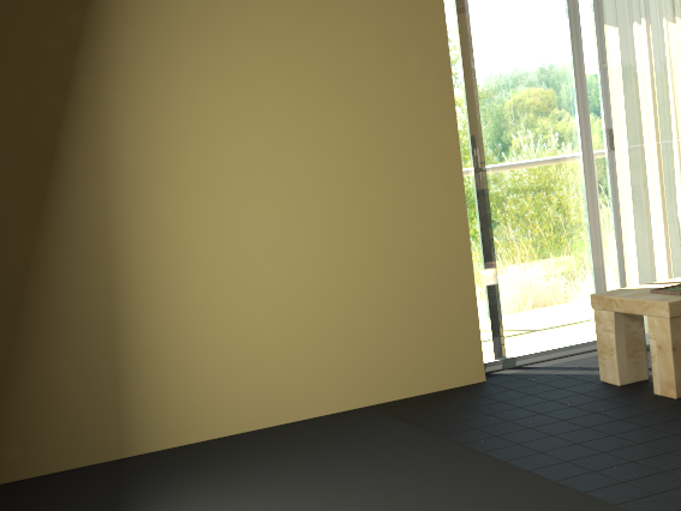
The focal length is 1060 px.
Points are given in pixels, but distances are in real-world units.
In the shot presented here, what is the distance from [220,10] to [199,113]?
1.49 feet

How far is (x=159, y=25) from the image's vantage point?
4.48 meters

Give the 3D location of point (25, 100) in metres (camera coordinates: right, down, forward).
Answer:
(-1.28, -0.63, 4.27)

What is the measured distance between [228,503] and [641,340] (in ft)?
6.87

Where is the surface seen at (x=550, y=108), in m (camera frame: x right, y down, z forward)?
(1.05, -0.74, 5.45)

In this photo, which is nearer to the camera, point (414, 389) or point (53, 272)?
point (53, 272)

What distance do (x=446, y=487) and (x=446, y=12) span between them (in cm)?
253

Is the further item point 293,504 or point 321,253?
point 321,253

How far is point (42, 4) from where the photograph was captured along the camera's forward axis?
14.1ft

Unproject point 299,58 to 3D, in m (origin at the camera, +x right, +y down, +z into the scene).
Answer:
(-0.18, -0.87, 4.73)

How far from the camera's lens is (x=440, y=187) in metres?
5.02

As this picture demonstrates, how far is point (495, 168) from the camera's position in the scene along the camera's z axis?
5.33 meters

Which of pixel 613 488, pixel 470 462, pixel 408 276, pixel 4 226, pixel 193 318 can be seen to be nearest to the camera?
pixel 613 488

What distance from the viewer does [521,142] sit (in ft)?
17.7

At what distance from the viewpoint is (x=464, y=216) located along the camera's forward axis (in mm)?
5081

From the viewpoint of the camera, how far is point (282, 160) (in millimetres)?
4712

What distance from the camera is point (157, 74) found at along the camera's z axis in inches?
177

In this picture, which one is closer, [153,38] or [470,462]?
[470,462]

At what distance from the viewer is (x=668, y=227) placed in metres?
5.50

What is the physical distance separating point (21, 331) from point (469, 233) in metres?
2.12

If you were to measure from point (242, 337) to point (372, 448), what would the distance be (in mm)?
833

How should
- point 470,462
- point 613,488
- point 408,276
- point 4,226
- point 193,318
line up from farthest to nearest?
point 408,276, point 193,318, point 4,226, point 470,462, point 613,488

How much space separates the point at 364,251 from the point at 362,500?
1572mm
